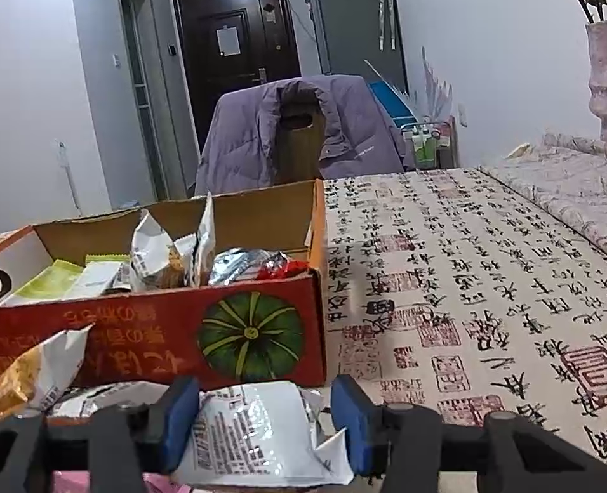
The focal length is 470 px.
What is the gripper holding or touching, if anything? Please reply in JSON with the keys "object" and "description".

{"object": "packet", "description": "a crinkled white packet with printed text, between the gripper's blue-tipped fingers"}

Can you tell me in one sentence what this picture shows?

A gripper with blue-tipped fingers is at a white packet in front of an open box of wrapped items on a table covered with a calligraphy-print cloth, with a purple jacket draped over a chair and a dark door behind.

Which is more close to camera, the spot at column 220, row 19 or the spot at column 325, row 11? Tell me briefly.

Pretty sure it's the spot at column 325, row 11.

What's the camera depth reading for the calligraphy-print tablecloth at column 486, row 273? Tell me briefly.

Estimated at 0.37 m.

